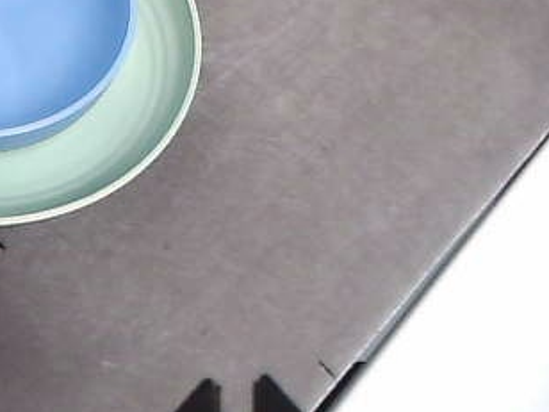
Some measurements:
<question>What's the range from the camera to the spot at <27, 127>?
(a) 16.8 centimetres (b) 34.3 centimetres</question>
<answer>b</answer>
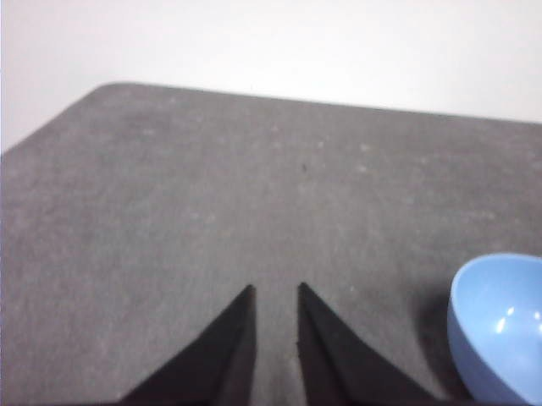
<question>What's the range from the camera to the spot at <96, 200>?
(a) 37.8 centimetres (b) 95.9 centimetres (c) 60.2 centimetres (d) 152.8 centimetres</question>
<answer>a</answer>
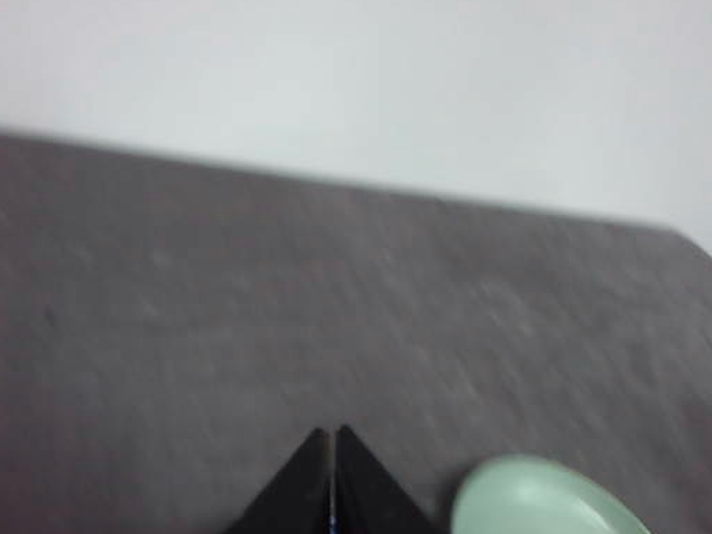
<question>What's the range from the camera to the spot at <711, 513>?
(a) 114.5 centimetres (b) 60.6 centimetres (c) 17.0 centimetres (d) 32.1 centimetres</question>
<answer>b</answer>
